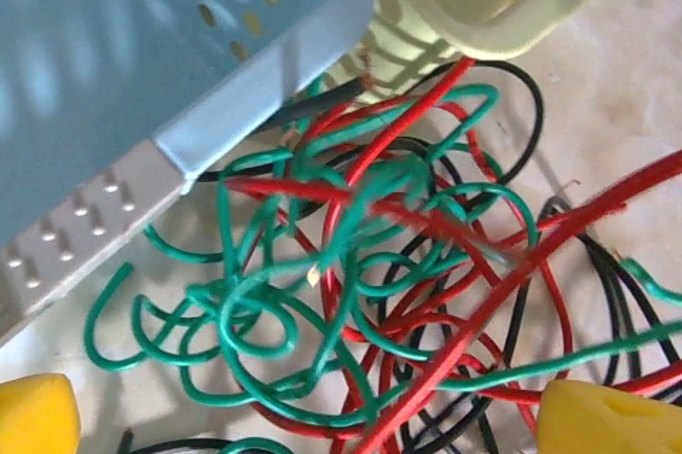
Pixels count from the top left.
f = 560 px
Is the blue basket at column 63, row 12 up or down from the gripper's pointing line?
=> up
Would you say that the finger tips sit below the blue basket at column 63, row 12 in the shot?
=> yes
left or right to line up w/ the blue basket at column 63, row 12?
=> left
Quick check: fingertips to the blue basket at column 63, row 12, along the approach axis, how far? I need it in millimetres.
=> 120 millimetres
